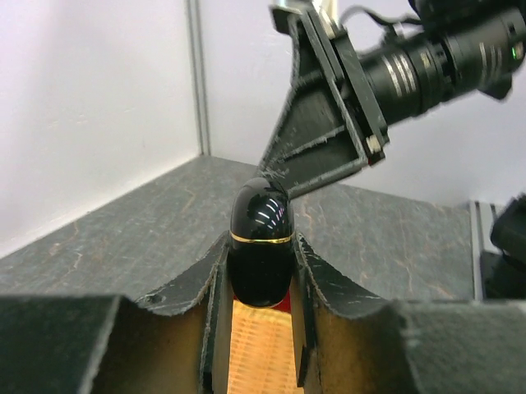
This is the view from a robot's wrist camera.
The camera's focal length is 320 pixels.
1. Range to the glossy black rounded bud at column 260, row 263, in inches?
4.5 in
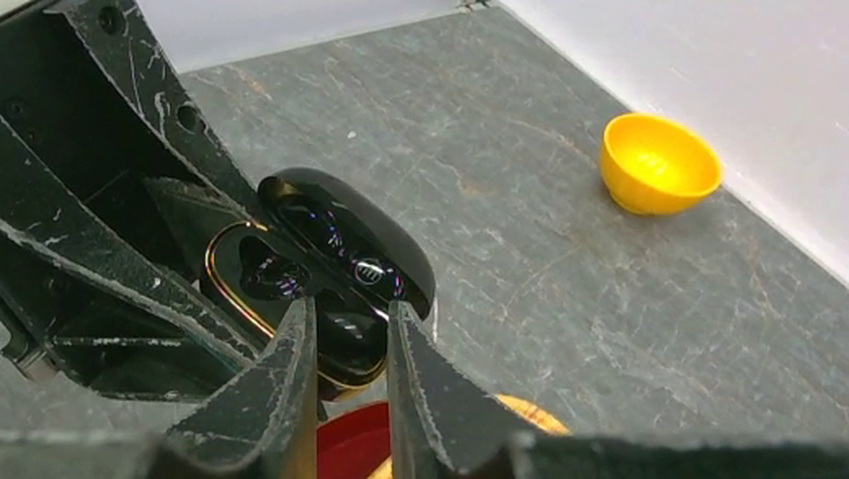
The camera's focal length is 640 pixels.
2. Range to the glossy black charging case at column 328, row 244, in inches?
6.4 in
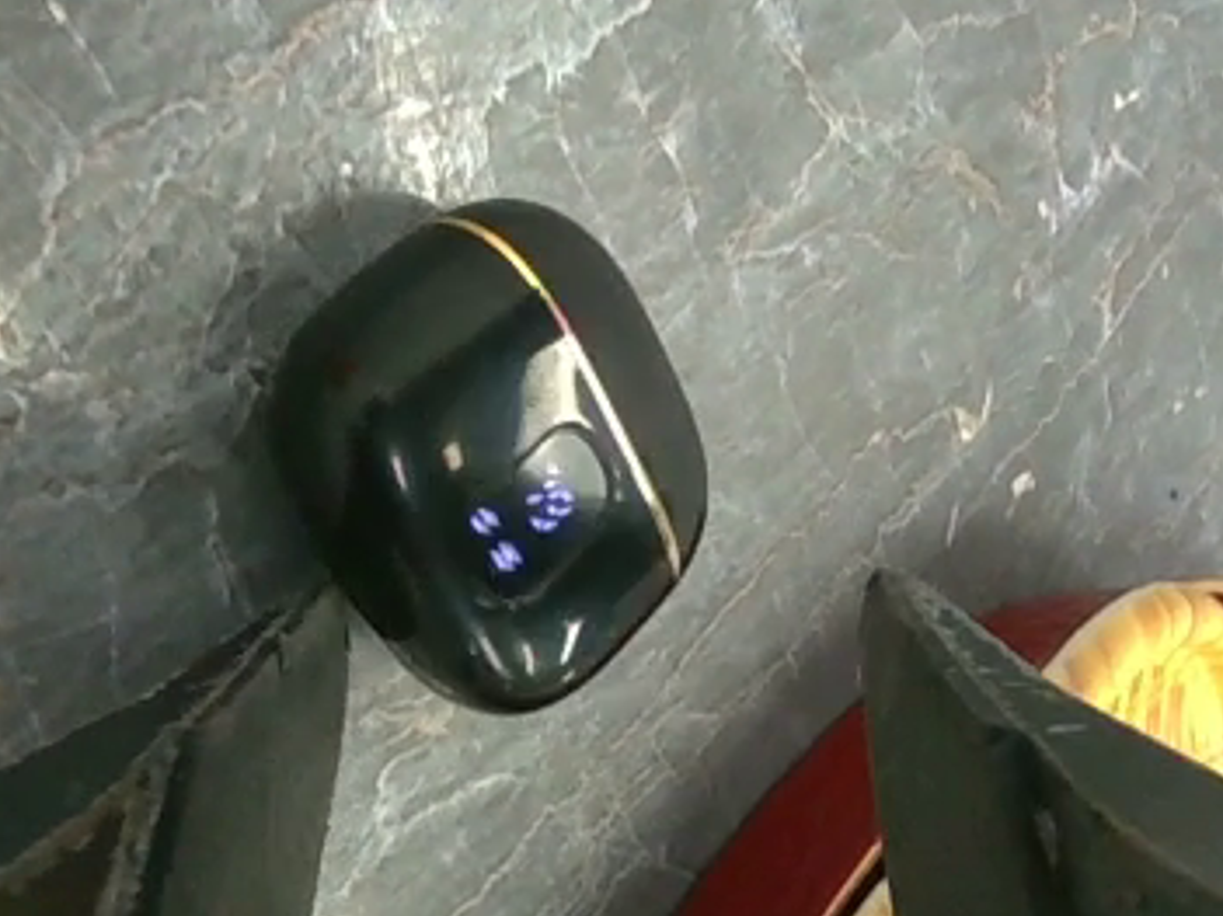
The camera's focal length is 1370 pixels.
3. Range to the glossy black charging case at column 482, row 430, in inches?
5.3 in
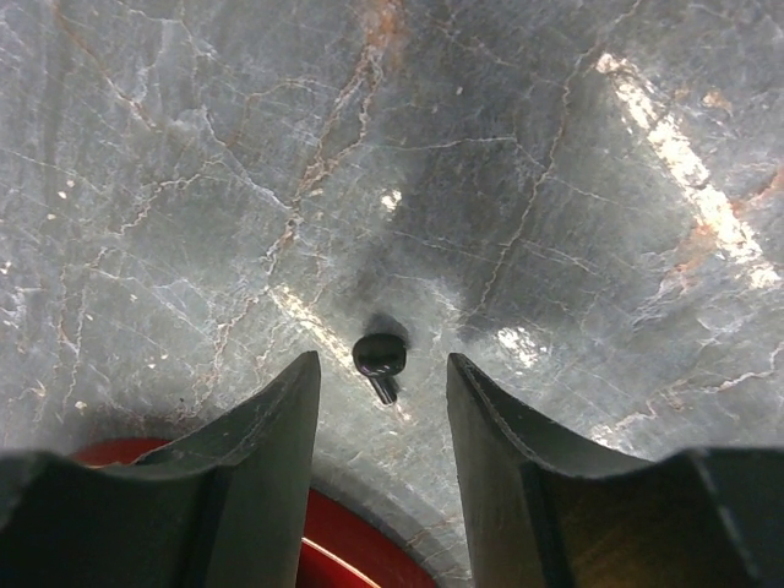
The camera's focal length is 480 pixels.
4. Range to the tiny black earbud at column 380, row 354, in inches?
6.3 in
